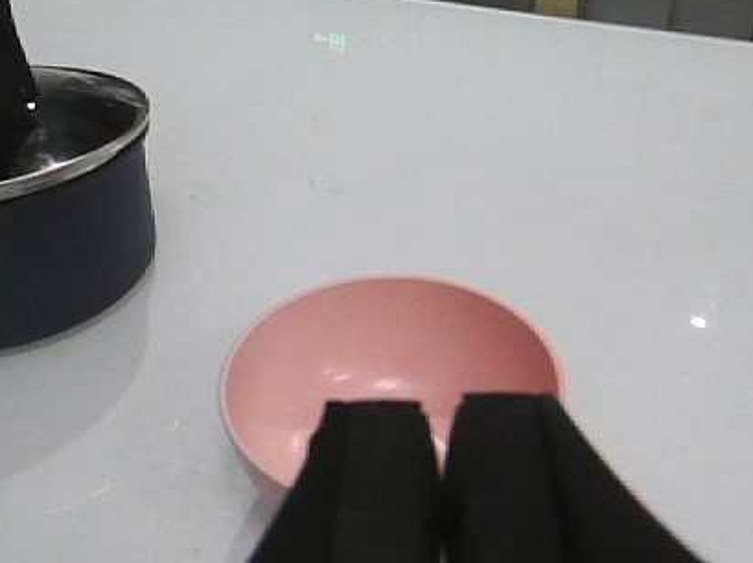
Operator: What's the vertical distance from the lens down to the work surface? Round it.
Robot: 30 cm.
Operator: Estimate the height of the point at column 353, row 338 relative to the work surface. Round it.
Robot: 4 cm.
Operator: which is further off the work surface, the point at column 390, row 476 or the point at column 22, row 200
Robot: The point at column 390, row 476.
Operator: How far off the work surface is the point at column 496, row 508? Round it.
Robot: 23 cm.
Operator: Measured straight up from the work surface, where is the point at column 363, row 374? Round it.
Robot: 2 cm.
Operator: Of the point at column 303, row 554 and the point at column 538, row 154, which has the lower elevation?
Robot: The point at column 538, row 154.
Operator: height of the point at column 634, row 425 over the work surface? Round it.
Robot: 0 cm.
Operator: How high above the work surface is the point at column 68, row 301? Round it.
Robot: 2 cm.
